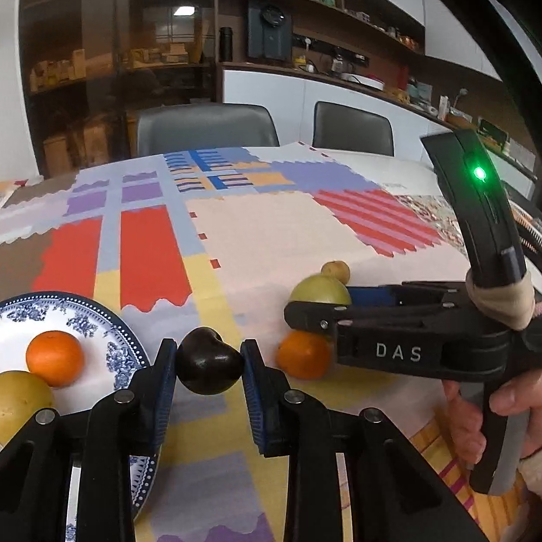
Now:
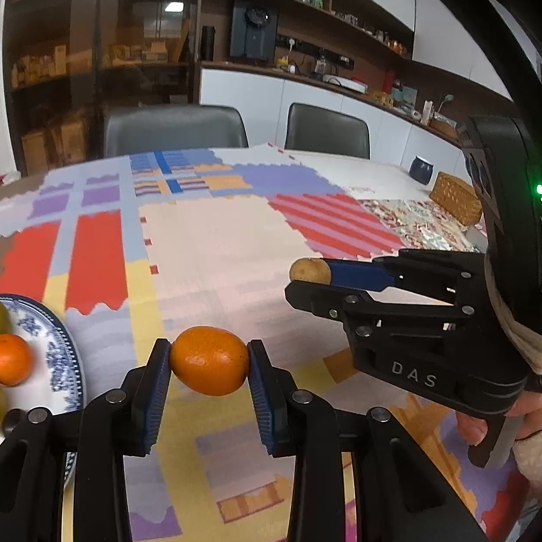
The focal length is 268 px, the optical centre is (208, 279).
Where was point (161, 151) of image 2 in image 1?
[195, 150]
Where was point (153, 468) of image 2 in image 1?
[241, 473]
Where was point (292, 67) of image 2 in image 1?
[310, 67]
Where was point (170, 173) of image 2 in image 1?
[210, 170]
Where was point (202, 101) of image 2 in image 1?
[226, 101]
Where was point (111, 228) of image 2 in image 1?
[159, 223]
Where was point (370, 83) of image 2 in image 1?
[386, 80]
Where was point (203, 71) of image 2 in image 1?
[225, 72]
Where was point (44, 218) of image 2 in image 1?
[82, 215]
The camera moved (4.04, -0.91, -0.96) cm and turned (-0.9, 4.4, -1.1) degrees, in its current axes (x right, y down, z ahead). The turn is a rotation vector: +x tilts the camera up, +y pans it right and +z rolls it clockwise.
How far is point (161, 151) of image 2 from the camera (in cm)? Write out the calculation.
Same point in image 1: (195, 150)
Lens distortion: too large to triangulate
Estimated depth ≈ 55.5 cm
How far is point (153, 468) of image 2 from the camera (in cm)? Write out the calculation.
Same point in image 1: (241, 473)
Lens distortion: too large to triangulate
Estimated depth ≈ 13.0 cm
